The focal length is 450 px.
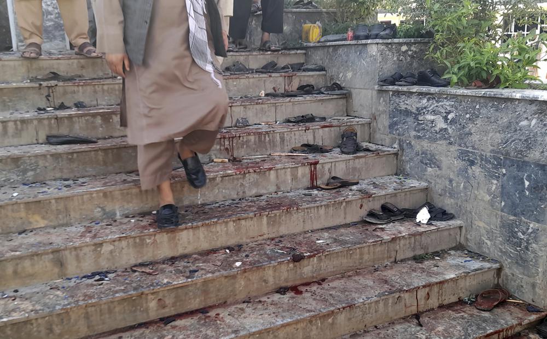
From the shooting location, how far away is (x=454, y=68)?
3896 millimetres

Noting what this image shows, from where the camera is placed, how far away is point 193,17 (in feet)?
9.70

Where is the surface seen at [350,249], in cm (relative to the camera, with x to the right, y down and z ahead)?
(57, 60, 333)

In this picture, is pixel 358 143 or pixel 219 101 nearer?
pixel 219 101

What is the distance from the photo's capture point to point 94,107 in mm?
4152

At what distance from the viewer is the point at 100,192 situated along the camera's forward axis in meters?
3.20

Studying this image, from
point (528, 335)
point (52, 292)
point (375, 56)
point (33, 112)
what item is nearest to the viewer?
point (52, 292)

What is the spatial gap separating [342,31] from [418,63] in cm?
135

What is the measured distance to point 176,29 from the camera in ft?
9.60

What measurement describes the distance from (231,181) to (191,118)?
861 millimetres

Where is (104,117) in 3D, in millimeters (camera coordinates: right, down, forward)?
(-1467, -454, 3873)

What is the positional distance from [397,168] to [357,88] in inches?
40.1

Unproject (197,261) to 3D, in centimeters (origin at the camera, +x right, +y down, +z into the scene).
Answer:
(-52, 63, 305)

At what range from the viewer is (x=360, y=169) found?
4.23 meters

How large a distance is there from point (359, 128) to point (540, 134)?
1.82 metres

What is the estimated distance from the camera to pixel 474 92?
11.8ft

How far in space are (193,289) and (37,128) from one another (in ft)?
6.54

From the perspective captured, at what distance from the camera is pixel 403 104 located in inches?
168

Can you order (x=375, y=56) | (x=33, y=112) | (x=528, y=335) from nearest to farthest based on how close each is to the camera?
(x=528, y=335), (x=33, y=112), (x=375, y=56)

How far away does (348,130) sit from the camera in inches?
178

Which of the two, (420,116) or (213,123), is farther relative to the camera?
(420,116)

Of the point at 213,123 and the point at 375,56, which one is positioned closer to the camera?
the point at 213,123

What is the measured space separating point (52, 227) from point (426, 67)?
3819 millimetres
